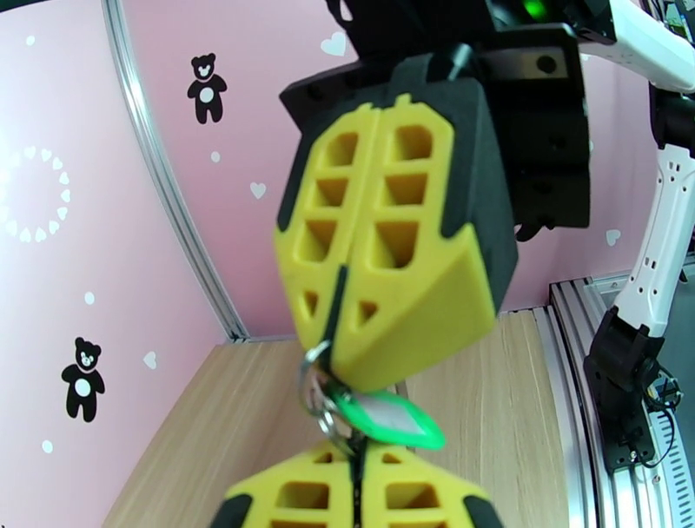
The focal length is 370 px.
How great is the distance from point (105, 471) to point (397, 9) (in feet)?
2.392

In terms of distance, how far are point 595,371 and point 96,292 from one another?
81.9cm

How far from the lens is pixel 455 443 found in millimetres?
415

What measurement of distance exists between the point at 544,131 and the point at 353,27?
0.071 m

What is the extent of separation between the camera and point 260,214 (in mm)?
712

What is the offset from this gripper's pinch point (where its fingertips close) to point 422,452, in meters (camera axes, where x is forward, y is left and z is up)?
(0.328, -0.080, -0.180)

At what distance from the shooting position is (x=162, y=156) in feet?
2.239

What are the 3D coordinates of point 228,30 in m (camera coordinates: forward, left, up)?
(0.528, 0.240, 0.449)

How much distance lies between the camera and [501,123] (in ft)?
0.315

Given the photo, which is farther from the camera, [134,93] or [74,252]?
[134,93]

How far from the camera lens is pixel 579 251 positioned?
0.587 metres

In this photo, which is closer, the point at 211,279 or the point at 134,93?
the point at 134,93

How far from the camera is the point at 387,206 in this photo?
3.06 inches

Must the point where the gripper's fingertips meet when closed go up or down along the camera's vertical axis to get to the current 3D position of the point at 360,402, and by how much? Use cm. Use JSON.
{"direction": "up", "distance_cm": 1.9}

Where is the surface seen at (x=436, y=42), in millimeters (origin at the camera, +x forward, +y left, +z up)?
(95, -25, 72)

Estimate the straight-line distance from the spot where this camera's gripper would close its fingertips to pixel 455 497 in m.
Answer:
0.034

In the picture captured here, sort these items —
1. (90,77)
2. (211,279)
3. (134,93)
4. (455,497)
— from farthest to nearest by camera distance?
(211,279) > (134,93) > (90,77) > (455,497)

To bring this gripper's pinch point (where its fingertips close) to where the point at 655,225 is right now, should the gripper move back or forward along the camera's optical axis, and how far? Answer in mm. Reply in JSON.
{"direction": "forward", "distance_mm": 181}

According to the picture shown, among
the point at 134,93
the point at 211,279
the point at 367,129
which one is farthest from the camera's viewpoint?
the point at 211,279

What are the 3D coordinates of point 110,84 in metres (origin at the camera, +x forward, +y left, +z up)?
(0.563, 0.542, 0.412)

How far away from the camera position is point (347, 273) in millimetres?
75

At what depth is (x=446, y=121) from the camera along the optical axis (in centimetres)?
7.3

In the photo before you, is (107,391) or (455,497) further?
(107,391)

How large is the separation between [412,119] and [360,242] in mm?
31

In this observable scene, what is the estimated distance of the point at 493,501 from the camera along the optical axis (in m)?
0.322

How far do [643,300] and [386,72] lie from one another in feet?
1.144

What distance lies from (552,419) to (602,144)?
0.450 m
